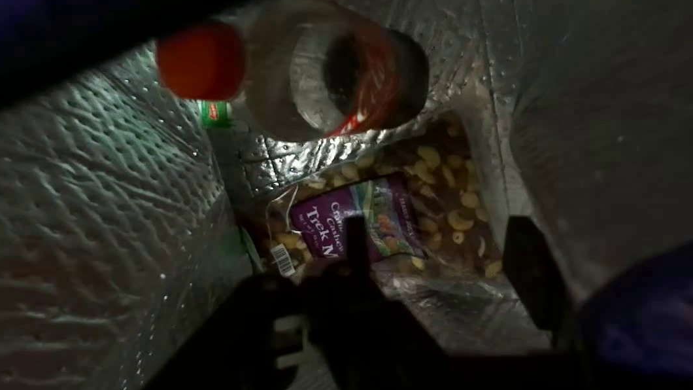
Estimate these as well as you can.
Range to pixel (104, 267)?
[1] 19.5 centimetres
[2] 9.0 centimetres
[1] 19.5 centimetres
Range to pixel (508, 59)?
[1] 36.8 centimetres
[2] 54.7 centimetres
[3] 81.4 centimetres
[1] 36.8 centimetres
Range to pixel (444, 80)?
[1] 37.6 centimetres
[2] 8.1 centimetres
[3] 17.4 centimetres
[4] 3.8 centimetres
[1] 37.6 centimetres
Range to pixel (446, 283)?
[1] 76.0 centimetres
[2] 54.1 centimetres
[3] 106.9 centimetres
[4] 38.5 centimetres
[4] 38.5 centimetres
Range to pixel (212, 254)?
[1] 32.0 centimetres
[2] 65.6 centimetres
[1] 32.0 centimetres
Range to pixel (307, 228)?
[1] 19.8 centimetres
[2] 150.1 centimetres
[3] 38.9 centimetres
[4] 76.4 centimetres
[3] 38.9 centimetres
